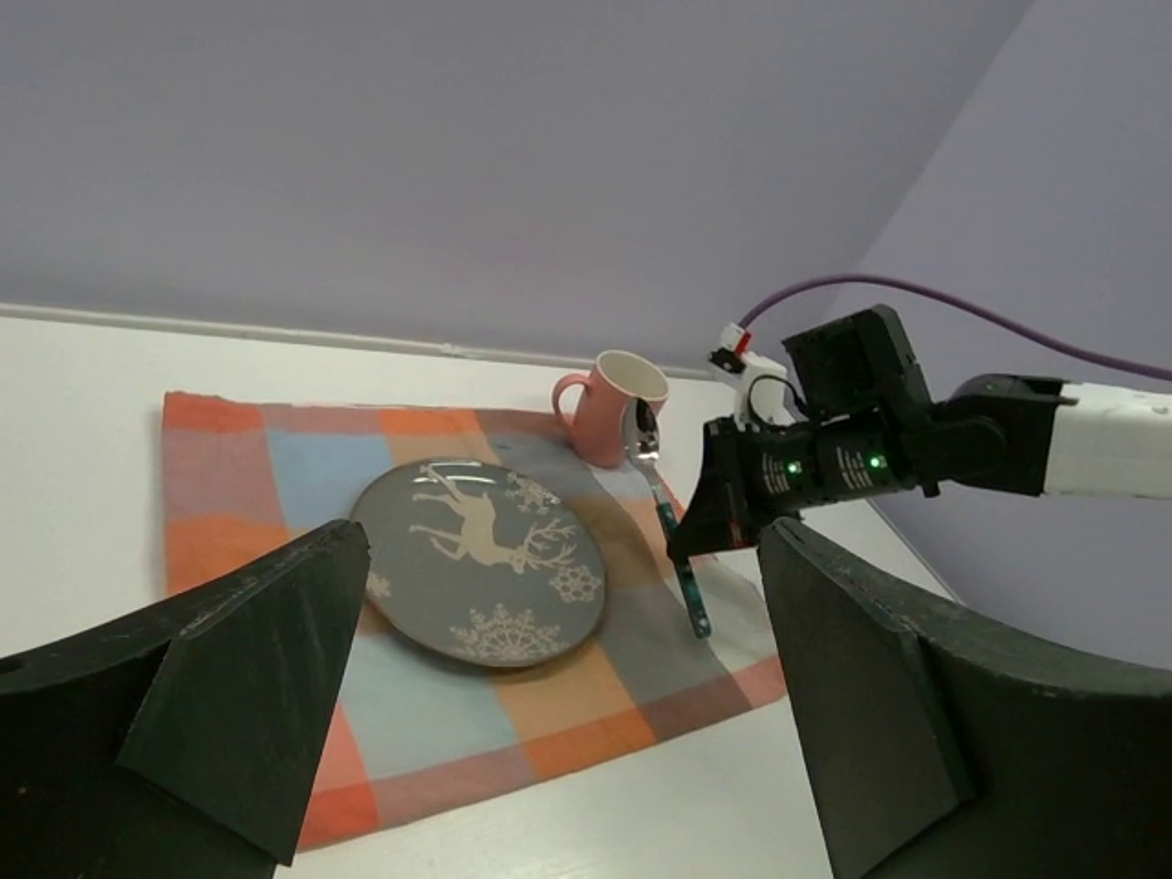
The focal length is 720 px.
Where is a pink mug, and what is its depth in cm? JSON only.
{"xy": [619, 376], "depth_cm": 74.5}
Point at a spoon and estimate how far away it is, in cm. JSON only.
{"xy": [641, 431], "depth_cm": 63.5}
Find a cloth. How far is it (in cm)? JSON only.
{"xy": [433, 733], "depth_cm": 45.7}
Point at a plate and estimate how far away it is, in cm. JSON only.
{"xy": [486, 568], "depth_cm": 57.8}
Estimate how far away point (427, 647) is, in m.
0.488
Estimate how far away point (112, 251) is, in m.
0.627
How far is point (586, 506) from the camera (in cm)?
68.9
